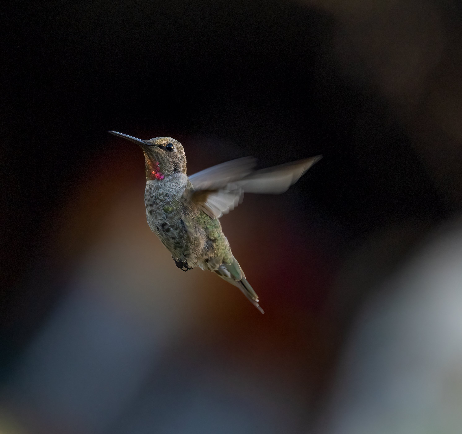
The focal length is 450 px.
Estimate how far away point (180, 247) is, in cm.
19.4
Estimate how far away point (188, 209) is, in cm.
19.3
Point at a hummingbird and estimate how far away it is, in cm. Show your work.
Location: (204, 204)
Opposite edges: (110, 132), (263, 312)
Size in pixels = sqrt((263 - 110)**2 + (312 - 132)**2) = 236 px
Actual size ~ 10.0 cm
Depth = focal length * actual size / size in pixels = 450 * 10.0 / 236 = 19.1 cm
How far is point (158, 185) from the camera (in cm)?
18.8
